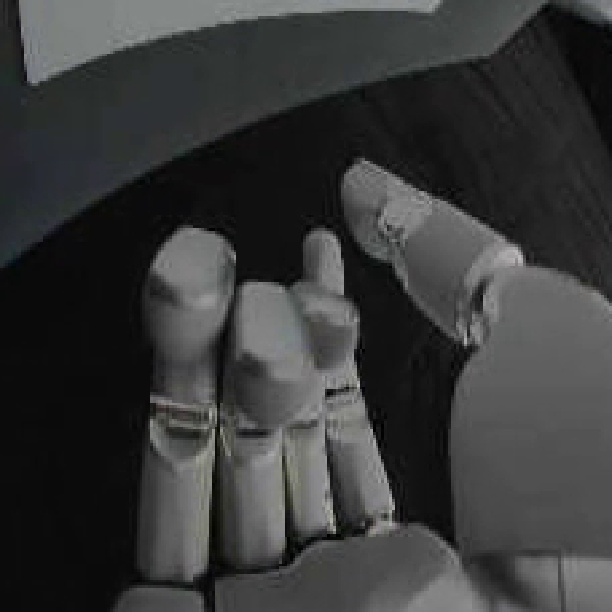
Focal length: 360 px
Query: Distance between pixel x=165, y=140 and pixel x=89, y=151 please
In cm, please.
Result: 6.8 cm
Query: If I'm looking through this camera, how far away is pixel x=267, y=4 (cm)?
Result: 21.3 cm
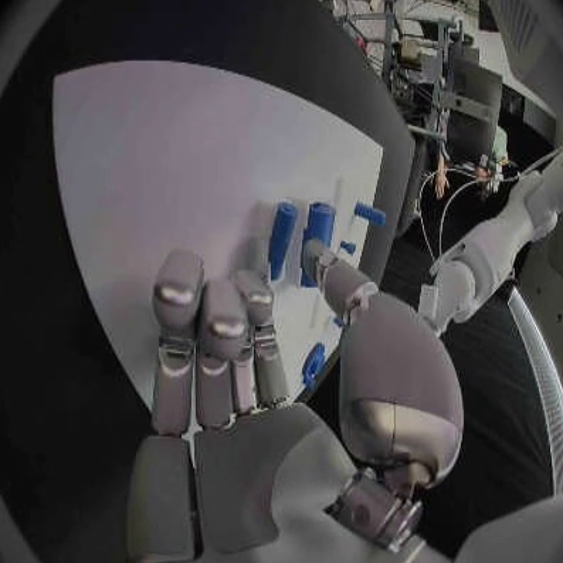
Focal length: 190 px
Query: Distance between pixel x=212, y=169 and pixel x=450, y=338 please
In cm, please.
Result: 174.4 cm
Query: If I'm looking through this camera, how far away is pixel x=183, y=189 (cm)?
Result: 9.0 cm
